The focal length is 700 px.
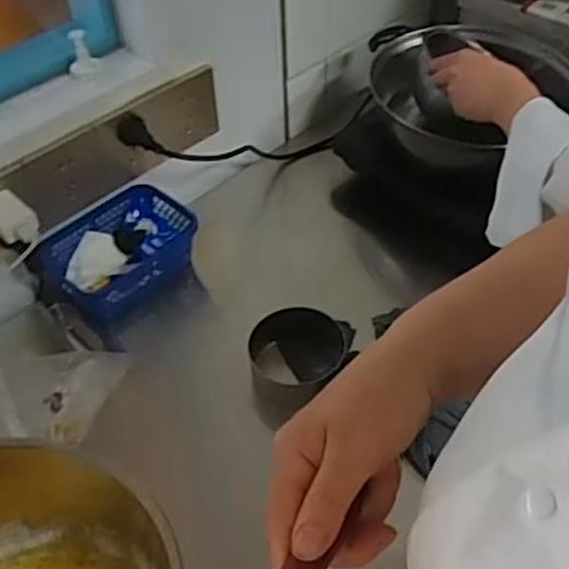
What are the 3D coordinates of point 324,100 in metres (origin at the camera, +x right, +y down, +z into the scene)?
(0.062, -0.268, 1.062)

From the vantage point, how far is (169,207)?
86.4 centimetres

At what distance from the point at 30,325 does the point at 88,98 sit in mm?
278

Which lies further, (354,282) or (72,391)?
(354,282)

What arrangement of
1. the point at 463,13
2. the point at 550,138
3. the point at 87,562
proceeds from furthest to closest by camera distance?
the point at 463,13, the point at 550,138, the point at 87,562

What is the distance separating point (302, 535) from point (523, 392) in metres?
0.125

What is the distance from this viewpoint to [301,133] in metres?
1.075

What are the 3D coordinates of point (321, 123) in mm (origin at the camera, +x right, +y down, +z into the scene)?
(59, -241, 1084)

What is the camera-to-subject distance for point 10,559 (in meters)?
0.521

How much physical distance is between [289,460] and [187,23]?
874 millimetres

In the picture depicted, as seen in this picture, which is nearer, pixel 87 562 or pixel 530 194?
pixel 87 562

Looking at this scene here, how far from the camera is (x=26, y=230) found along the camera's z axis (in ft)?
2.296

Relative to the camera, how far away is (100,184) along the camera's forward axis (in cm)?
83.3

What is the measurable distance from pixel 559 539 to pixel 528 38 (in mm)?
913

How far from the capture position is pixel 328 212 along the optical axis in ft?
3.341

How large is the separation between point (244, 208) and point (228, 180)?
1.81 inches

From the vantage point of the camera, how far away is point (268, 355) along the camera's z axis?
77.5 centimetres

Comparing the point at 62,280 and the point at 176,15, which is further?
the point at 176,15

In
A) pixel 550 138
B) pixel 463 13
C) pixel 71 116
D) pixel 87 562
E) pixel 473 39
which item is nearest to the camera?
pixel 87 562

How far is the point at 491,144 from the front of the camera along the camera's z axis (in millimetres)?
770

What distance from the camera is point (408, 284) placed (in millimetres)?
1004

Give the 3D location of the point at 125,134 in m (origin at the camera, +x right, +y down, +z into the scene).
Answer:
(-0.173, -0.163, 0.812)

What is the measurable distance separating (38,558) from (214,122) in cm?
56.6
